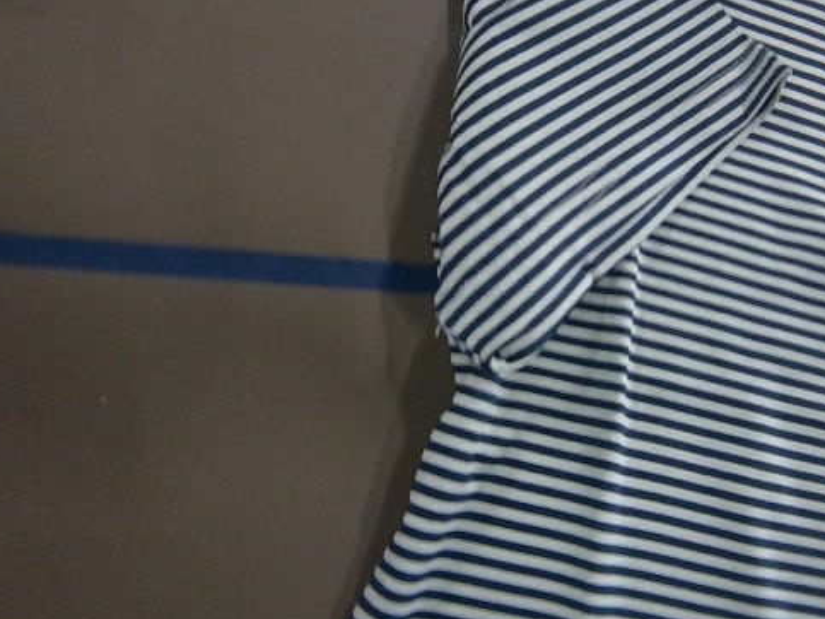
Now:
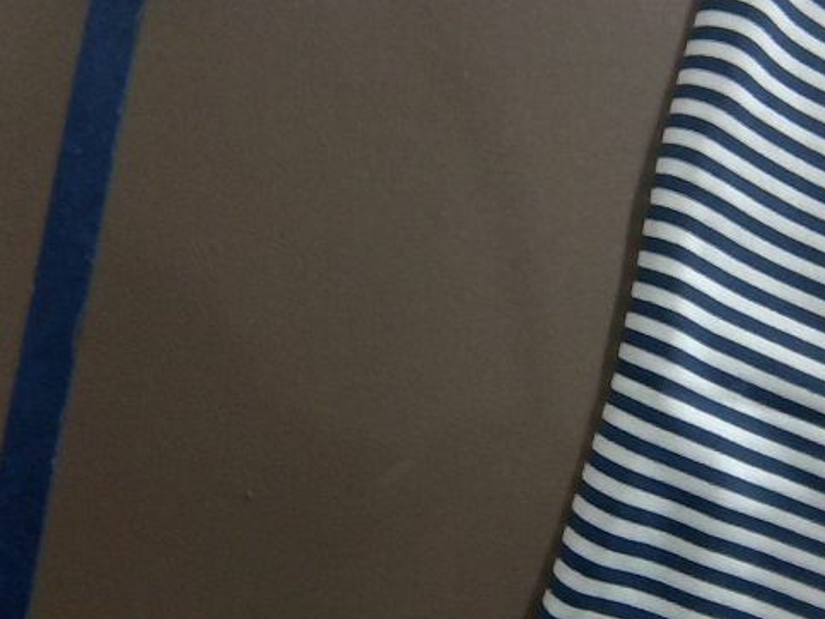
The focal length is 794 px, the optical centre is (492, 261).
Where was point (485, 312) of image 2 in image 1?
out of view
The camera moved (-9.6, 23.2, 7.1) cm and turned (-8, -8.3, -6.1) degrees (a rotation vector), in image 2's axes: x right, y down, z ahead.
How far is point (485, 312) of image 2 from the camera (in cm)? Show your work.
Same point in image 1: out of view, so can't triangulate
Estimated depth ≈ 16.3 cm
